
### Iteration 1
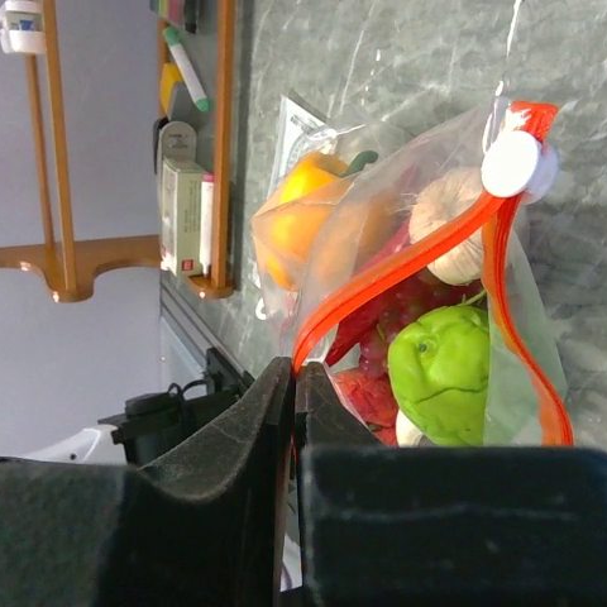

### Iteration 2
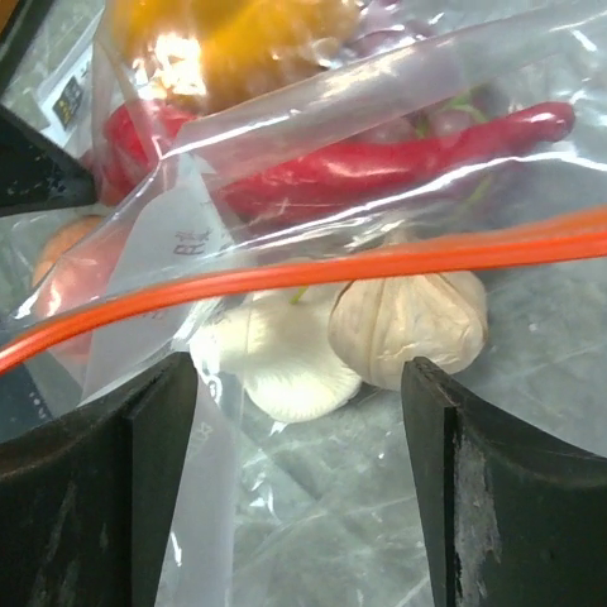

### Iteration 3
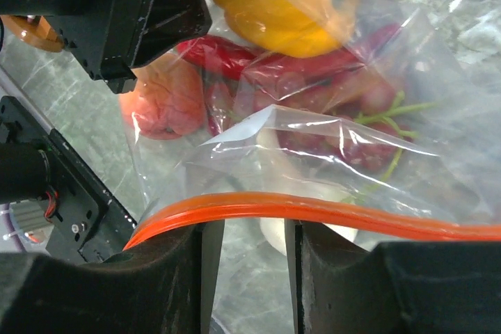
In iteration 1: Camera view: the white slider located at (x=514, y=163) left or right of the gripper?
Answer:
Pretty sure it's right.
